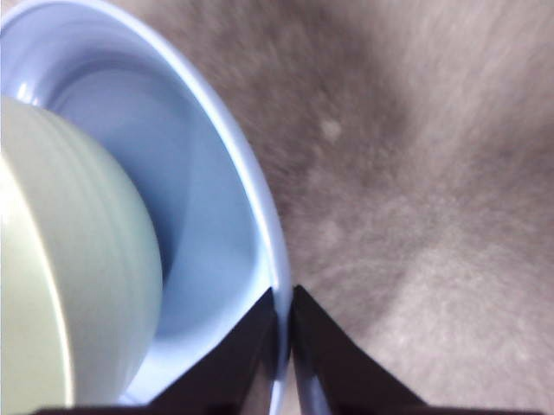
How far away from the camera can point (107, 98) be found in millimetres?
169

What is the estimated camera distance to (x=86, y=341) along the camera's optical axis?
4.45 inches

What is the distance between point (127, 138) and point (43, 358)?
0.103 m

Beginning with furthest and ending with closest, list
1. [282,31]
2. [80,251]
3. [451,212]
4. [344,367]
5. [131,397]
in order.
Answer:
[131,397]
[282,31]
[451,212]
[80,251]
[344,367]

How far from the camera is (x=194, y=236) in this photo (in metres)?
0.162

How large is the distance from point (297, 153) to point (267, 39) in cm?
5.0

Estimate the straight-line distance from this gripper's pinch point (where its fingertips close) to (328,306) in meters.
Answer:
0.047

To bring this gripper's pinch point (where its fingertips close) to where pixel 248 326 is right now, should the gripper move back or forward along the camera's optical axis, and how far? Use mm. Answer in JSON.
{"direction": "back", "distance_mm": 28}

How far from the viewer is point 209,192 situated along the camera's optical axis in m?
0.151

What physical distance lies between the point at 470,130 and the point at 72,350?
14.0cm

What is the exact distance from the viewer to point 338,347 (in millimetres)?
84

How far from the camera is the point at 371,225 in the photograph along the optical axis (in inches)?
5.99

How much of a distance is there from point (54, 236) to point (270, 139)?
90 millimetres

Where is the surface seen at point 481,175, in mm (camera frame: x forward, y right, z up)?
(133, 67, 11)

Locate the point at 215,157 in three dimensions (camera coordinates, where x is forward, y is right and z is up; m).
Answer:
(0.142, -0.025, 0.018)

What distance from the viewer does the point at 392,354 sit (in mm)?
154

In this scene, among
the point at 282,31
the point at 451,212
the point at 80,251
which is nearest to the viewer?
the point at 80,251

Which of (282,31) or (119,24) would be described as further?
(282,31)

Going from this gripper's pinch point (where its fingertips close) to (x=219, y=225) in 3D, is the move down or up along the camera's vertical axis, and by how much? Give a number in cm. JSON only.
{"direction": "up", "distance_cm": 2.2}

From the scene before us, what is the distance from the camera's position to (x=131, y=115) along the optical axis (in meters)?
0.166

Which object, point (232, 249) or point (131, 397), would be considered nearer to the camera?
point (232, 249)

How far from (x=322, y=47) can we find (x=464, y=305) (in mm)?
111

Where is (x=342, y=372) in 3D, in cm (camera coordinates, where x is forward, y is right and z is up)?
(7.5, 1.1, -3.2)

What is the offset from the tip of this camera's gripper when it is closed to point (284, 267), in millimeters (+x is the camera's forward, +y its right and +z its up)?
(-12, -1, 12)

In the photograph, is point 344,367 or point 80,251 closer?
point 344,367

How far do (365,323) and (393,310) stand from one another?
0.013 m

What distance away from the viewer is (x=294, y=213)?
166mm
